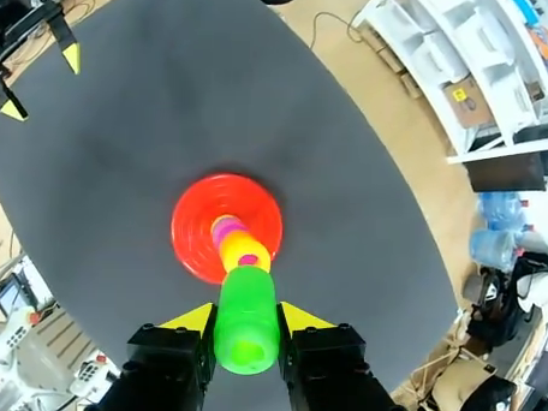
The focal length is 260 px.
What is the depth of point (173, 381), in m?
0.073
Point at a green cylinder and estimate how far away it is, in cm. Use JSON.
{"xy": [248, 335], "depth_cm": 9.9}
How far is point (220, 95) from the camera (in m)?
0.389
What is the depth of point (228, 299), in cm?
11.9
